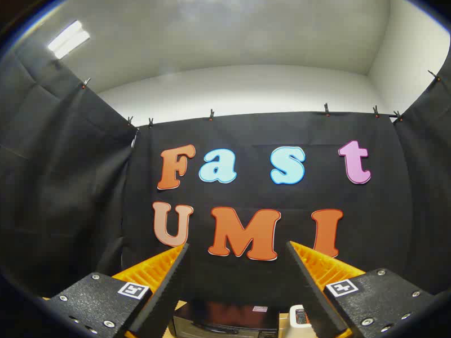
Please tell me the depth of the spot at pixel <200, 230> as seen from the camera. About 86.4 cm from the camera.
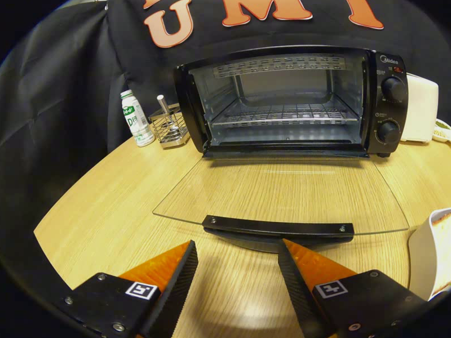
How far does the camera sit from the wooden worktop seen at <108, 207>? Around 30.1 cm.
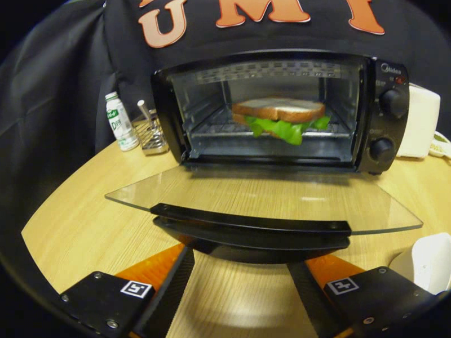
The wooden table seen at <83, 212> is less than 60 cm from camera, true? Yes.
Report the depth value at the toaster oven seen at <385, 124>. It's about 14.8 cm away.
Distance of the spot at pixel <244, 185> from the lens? The camera is 26.0 cm from the spot at pixel <244, 185>.
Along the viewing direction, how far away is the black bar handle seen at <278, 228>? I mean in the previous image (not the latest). 13.4 cm from the camera.
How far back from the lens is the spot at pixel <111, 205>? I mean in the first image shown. Around 97.5 cm.
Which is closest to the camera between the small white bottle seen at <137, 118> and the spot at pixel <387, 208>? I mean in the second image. Closer: the spot at pixel <387, 208>
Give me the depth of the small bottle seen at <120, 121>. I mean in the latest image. I'd say 42.1 cm.
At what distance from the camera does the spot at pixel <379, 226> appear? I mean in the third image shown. Looks like 14.4 cm.
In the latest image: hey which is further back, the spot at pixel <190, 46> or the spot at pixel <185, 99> The spot at pixel <190, 46> is farther.
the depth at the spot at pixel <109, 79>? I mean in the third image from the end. Estimated at 215.1 cm.
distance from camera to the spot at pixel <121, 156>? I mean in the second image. 50.0 cm, roughly.
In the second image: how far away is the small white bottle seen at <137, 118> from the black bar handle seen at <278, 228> I get 47.7 cm.
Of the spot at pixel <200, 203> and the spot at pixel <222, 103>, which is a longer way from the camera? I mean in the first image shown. The spot at pixel <222, 103> sits farther back.
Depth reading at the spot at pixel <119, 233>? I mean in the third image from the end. 95.6 cm.
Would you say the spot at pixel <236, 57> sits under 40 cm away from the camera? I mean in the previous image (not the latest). Yes.
